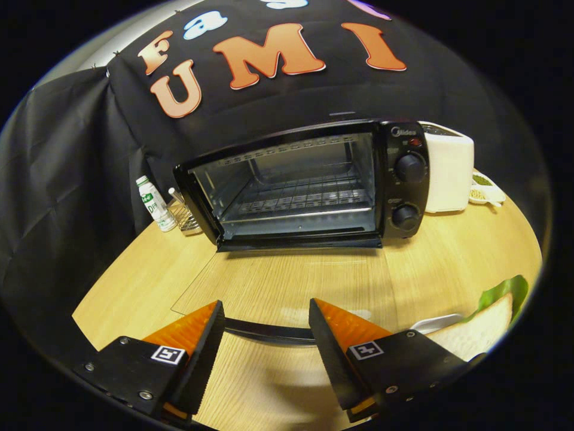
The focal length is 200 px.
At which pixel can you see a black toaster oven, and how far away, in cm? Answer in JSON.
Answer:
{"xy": [310, 182], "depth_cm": 38.1}

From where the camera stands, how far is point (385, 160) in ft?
0.58

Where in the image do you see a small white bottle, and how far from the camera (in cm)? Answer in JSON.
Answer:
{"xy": [155, 203], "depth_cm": 43.3}

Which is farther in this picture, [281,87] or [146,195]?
[281,87]

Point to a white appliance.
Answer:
(448, 170)

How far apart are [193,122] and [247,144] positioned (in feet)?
2.09

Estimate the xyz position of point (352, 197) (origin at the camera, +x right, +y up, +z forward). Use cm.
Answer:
(10.4, 3.2, 29.7)

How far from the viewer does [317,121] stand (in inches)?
21.97

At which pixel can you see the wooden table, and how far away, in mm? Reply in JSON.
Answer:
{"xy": [143, 287], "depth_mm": 306}

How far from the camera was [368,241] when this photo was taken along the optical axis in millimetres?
240

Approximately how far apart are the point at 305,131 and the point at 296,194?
0.19 m

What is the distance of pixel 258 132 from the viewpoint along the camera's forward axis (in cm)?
62.5

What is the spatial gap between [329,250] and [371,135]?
0.19 meters

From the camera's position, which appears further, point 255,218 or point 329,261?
point 255,218

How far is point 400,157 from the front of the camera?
0.557 feet

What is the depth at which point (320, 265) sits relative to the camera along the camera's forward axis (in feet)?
0.86

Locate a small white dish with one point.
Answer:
(487, 191)

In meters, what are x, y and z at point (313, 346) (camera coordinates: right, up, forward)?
(0.034, -0.159, 0.164)

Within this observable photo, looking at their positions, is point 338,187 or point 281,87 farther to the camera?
point 281,87

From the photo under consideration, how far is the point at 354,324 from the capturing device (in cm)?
9.6

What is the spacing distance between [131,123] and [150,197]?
0.68 meters

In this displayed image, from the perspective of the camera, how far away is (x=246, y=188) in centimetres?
40.1

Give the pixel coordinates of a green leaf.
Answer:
(504, 291)
